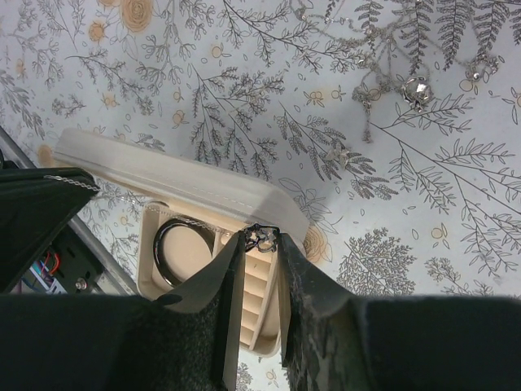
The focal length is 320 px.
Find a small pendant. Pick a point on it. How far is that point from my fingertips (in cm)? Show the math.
Where the fingertips would meet: at (261, 239), depth ≈ 14.9 cm
Small pendant: at (417, 91), depth ≈ 21.1 cm
Forward = object depth - fingertip depth = 21.1 - 14.9 = 6.2 cm
Right of the fingertips ≈ 10.3 cm
Down from the fingertips ≈ -9.0 cm
Straight-line distance = sqrt(forward^2 + right^2 + down^2) = sqrt(6.2^2 + 10.3^2 + (-9.0)^2) = 15.0 cm
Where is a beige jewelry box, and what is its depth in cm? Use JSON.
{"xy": [221, 199], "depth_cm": 15.3}
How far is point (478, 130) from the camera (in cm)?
20.3
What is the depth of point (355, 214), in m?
0.24
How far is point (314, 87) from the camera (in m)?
0.24
